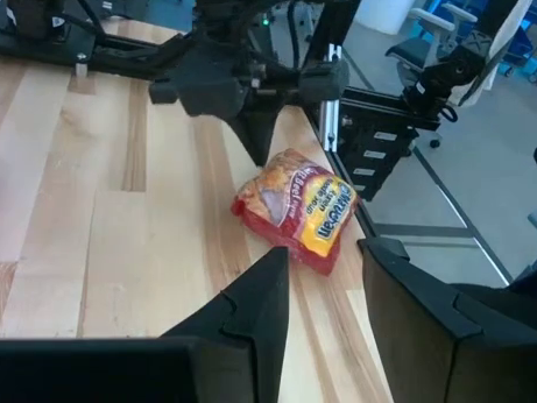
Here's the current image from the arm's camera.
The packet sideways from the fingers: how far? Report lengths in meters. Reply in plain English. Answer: 0.013 m to the left to line up with the packet.
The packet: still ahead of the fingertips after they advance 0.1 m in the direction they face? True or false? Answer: True.
